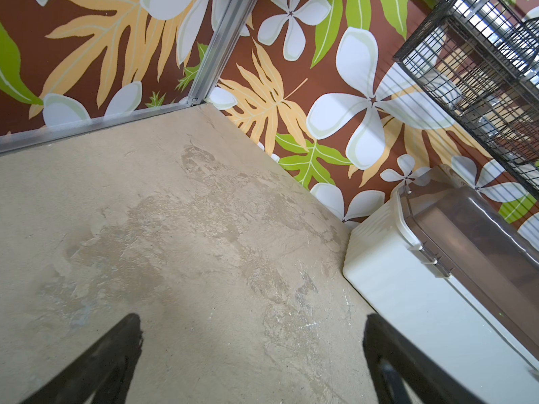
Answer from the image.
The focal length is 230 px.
Question: Relative to the gripper, how far over to the left or right is the brown lid at x=478, y=249?
Answer: Right: 302 mm.

Question: Measured only along the gripper's pointing direction, how far away from the fingertips is the brown lid at x=478, y=249?
Answer: 175 mm.

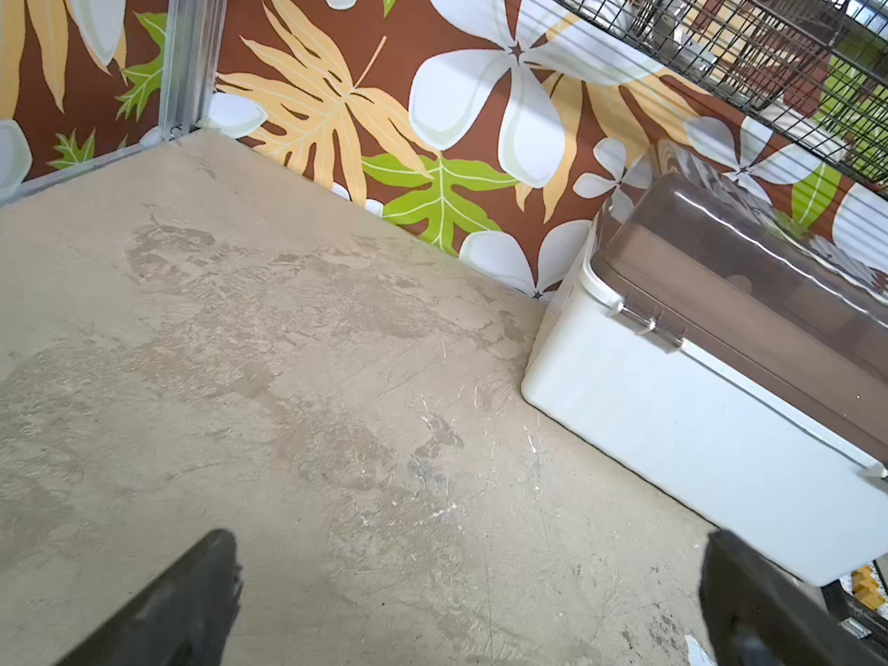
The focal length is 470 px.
Question: Relative to the gripper, how far over to the left or right is the brown lid at x=783, y=387?
Answer: Right: 231 mm.

Question: Measured only along the gripper's pointing direction, how far away from the fingertips is the brown lid at x=783, y=387?
Answer: 212 mm.

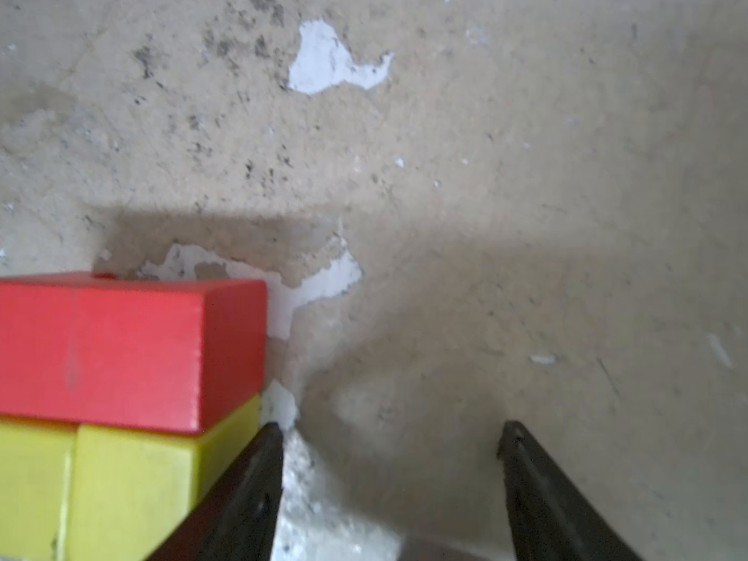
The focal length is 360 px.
Question: Relative to the gripper, how far over to the left or right is the red block at x=103, y=348?
Answer: Left: 64 mm.

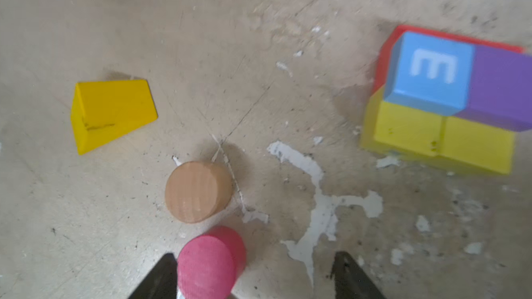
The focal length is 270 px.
Question: Relative to the gripper, how far over to the left or right is the purple cube at x=507, y=90?
Answer: Right: 110 mm.

